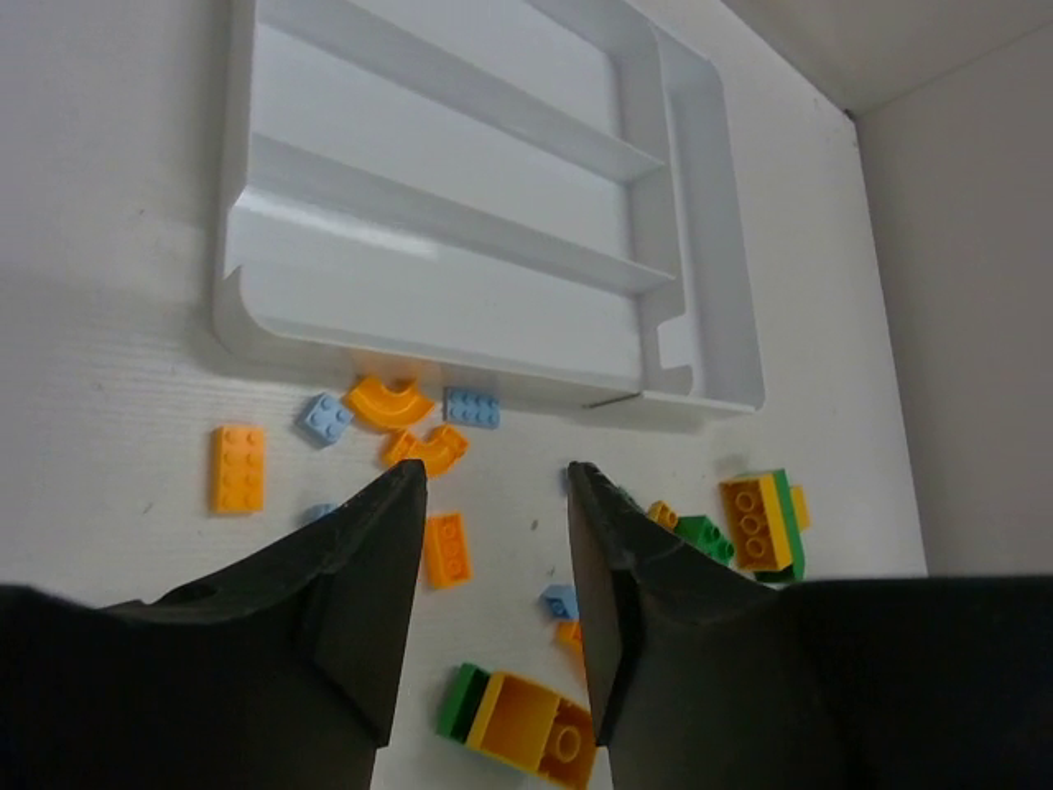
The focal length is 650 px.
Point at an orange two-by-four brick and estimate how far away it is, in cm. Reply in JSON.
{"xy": [239, 445], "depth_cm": 23.9}
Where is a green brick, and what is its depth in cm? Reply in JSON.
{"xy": [463, 700], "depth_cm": 27.5}
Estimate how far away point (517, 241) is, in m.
0.336
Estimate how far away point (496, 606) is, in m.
0.311
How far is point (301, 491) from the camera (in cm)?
25.9
